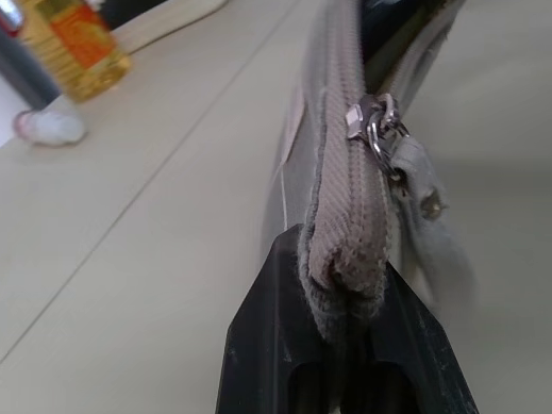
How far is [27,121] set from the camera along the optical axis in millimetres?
465

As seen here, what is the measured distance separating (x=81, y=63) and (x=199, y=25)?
0.162 meters

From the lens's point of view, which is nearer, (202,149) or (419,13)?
(419,13)

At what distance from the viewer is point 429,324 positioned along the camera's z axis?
0.211 ft

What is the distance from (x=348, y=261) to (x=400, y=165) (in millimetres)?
20

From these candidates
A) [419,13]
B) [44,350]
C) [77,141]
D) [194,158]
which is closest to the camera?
[419,13]

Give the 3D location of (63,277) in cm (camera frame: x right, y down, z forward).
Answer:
(-13.5, 4.5, 26.7)

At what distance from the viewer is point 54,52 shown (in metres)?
0.495

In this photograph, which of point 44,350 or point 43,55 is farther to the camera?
point 43,55

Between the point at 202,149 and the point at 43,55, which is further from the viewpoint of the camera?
the point at 43,55

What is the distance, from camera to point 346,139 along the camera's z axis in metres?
0.075

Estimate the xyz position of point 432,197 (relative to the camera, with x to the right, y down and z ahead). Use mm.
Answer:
(28, -2, 75)

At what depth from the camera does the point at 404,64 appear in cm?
10.8

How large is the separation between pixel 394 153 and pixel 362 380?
1.45 inches

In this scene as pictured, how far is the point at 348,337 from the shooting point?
2.57 inches

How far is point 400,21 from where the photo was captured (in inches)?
4.22

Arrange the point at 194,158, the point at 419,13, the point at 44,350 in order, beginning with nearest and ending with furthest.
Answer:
the point at 419,13 → the point at 44,350 → the point at 194,158

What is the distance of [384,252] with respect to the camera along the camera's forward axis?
0.063 meters

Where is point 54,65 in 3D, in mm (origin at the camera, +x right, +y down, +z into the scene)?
(-268, -172, 506)

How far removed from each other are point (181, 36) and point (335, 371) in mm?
574

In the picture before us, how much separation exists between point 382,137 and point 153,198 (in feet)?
0.775

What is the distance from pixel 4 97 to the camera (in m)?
0.803
